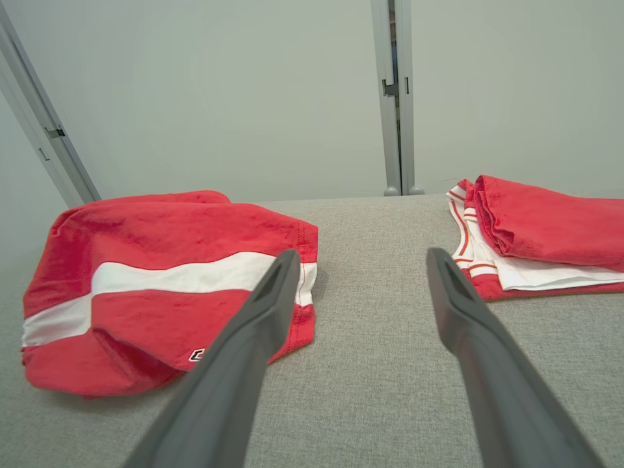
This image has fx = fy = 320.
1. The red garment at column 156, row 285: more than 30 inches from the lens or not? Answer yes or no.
No
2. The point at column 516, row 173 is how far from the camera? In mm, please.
737
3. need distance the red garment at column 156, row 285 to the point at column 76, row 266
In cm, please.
10.9
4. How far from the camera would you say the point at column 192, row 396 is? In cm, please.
6.3
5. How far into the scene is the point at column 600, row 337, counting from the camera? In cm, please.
21.1
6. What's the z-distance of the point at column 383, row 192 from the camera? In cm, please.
87.1
